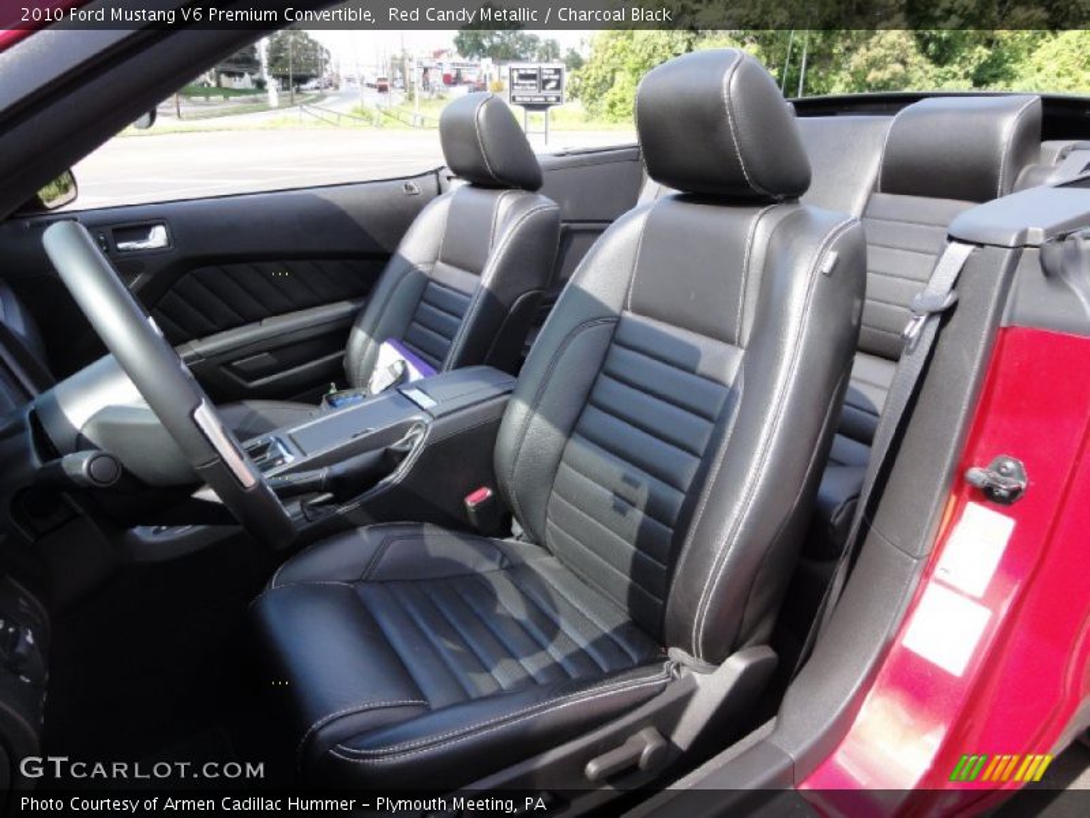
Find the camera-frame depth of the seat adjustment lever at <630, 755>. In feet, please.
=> That's 4.0 ft.
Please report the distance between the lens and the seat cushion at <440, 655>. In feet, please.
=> 4.5 ft, roughly.
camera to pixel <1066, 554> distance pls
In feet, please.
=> 3.7 ft, roughly.
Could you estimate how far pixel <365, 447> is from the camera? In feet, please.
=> Pixel <365, 447> sits about 5.4 ft away.
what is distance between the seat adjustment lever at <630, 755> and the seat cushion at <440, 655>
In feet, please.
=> I get 0.9 ft.
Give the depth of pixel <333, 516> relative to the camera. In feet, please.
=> 5.1 ft, roughly.
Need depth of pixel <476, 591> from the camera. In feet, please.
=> Close to 4.9 ft.
